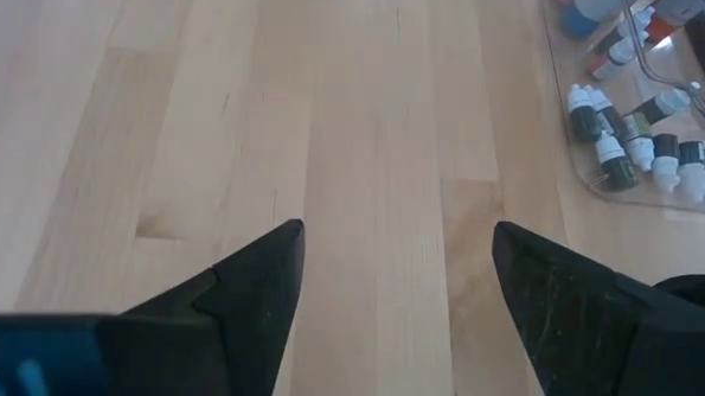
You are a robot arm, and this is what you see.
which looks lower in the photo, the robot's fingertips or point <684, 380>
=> Point <684, 380>.
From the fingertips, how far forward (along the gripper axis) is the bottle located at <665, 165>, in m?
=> 0.183 meters.
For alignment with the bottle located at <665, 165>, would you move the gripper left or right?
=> Right.
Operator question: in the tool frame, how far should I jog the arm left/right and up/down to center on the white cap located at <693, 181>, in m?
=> Right by 0.245 meters, down by 0.046 meters.
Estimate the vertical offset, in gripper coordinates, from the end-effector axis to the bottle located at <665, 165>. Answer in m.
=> Down by 0.035 meters.
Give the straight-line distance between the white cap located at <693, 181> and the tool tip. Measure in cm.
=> 30.7 centimeters.
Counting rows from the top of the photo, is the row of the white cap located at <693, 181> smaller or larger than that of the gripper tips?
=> Smaller.
